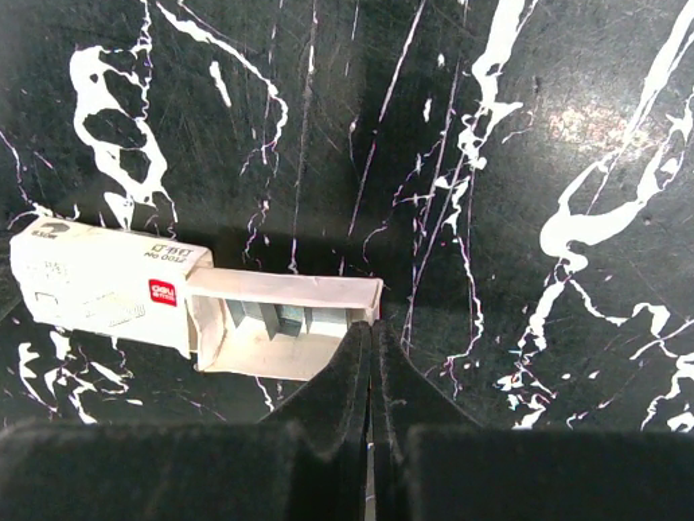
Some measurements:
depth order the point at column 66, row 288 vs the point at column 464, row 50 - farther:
the point at column 66, row 288
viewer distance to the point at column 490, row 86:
4.8 inches
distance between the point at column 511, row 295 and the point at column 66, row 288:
5.2 inches
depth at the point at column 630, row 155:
4.8 inches
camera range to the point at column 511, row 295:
6.0 inches
